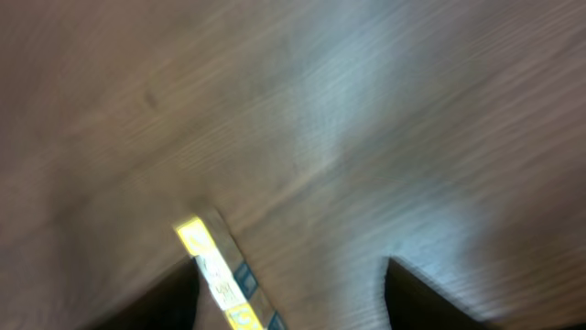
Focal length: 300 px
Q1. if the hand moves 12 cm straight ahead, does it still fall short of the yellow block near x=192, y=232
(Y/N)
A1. Y.

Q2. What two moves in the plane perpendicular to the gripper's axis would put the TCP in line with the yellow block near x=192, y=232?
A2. It's 9.1 cm to the left and 9.9 cm down.

